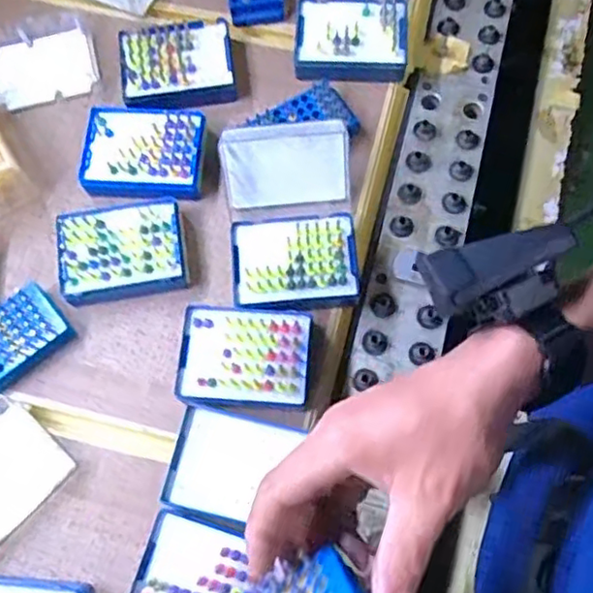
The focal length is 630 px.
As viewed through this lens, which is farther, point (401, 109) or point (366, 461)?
point (401, 109)

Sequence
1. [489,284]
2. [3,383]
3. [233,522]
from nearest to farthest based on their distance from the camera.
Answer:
1. [489,284]
2. [233,522]
3. [3,383]

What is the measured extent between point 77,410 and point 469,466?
35.7 cm

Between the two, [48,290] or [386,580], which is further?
[48,290]

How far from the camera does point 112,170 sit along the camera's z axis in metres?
0.57

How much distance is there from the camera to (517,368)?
0.988 ft

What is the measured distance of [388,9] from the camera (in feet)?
2.02

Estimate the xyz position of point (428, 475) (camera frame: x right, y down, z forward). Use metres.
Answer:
(0.061, 0.082, 0.287)

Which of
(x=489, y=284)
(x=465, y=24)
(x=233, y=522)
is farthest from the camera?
(x=465, y=24)

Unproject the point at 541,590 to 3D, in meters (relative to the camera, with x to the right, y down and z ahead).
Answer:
(0.133, 0.160, 0.339)

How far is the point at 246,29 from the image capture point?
652mm

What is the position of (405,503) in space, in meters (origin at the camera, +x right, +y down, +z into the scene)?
(0.050, 0.095, 0.288)

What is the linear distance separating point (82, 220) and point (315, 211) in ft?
0.66

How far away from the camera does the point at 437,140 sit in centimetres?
60.7

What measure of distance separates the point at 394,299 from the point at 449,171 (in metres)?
0.14

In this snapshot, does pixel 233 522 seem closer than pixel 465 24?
Yes

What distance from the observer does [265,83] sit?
0.63 metres

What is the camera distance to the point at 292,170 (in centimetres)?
55.5

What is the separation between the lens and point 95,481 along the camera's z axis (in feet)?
1.68

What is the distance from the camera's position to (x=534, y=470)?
43.5 cm

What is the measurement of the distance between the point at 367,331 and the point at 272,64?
29.0cm

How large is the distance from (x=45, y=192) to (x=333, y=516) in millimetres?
422

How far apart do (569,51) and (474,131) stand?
0.20 meters
